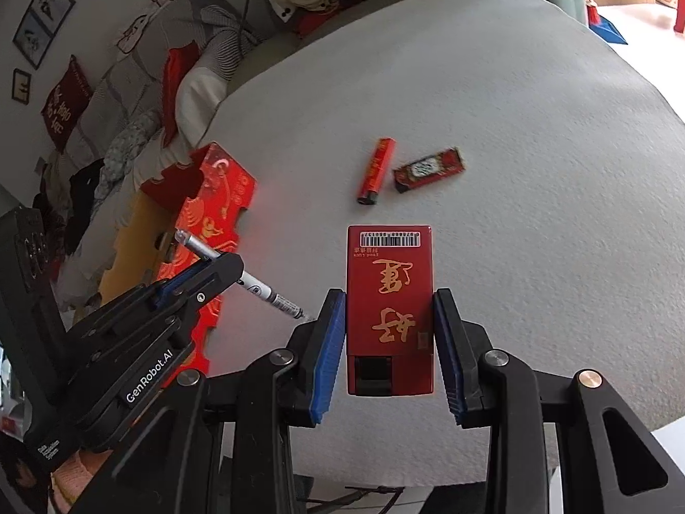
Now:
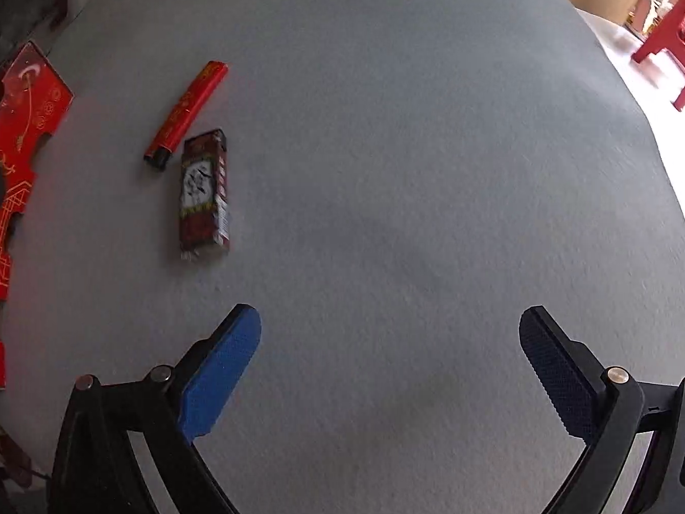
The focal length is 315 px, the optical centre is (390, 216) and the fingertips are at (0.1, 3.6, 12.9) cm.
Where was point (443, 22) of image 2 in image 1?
[509, 77]
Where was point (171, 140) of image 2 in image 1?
[375, 185]
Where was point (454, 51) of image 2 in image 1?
[521, 94]
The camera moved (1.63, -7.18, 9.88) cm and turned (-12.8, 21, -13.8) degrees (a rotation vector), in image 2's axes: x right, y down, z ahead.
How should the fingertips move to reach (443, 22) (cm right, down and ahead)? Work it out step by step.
Match in image 1: (509, 77)
Lens distortion: too large to triangulate
Depth by eye ≈ 22.7 cm
Right of the camera ≈ 4.5 cm
Down from the camera ≈ -16.3 cm
Offset = (right, down, depth) − fingertips = (4.5, -16.3, 22.7) − (0.1, 3.6, 12.9) = (4.4, -19.9, 9.8) cm
Would closing now pinch that exact spot? no
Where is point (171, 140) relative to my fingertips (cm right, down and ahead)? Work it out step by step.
Match in image 1: (375, 185)
Lens distortion: too large to triangulate
Depth by eye ≈ 16.4 cm
Right of the camera ≈ -14.2 cm
Down from the camera ≈ -4.9 cm
Offset = (right, down, depth) − fingertips = (-14.2, -4.9, 16.4) − (0.1, 3.6, 12.9) = (-14.3, -8.5, 3.5) cm
Would closing now pinch that exact spot? no
